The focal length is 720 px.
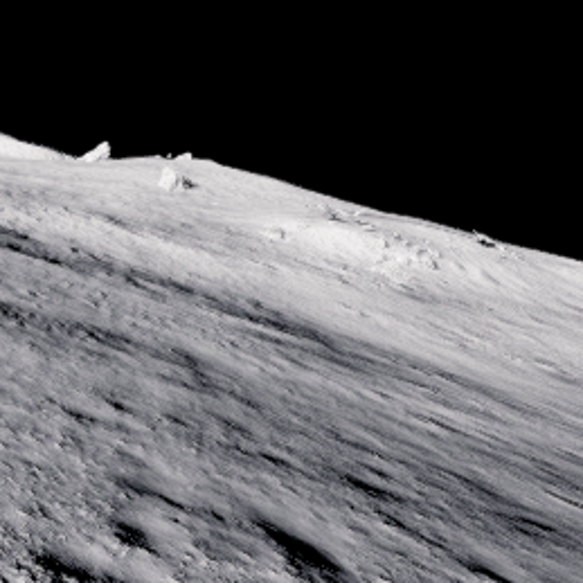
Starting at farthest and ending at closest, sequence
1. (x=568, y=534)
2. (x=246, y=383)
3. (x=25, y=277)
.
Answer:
(x=25, y=277) → (x=246, y=383) → (x=568, y=534)

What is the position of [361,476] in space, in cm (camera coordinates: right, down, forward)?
(93, 275, 1110)

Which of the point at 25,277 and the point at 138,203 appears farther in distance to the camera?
the point at 138,203

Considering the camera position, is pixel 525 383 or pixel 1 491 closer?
pixel 1 491

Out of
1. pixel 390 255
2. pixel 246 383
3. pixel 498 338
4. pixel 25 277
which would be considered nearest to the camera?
pixel 246 383

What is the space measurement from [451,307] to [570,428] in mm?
23730

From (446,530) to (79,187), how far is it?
61260 mm

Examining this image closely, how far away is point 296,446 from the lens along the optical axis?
11.5 m

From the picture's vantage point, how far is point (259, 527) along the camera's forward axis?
779 centimetres

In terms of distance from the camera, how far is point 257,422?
12233 millimetres

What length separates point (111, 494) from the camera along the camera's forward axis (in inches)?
287

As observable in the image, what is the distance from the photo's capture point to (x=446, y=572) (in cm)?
838

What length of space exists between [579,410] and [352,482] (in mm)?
19631

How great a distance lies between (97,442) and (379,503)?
390cm

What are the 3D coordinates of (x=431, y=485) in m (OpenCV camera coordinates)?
(2.03, 3.03, 11.89)

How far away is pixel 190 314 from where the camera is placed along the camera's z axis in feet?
74.7

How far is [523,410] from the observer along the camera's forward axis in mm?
23750

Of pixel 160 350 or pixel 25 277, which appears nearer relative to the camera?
pixel 160 350

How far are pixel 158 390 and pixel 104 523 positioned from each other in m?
5.64

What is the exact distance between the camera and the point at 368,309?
39238mm

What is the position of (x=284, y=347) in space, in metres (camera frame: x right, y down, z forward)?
(-0.35, 1.69, 21.71)

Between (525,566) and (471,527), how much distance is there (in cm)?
95

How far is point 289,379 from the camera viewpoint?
55.6ft
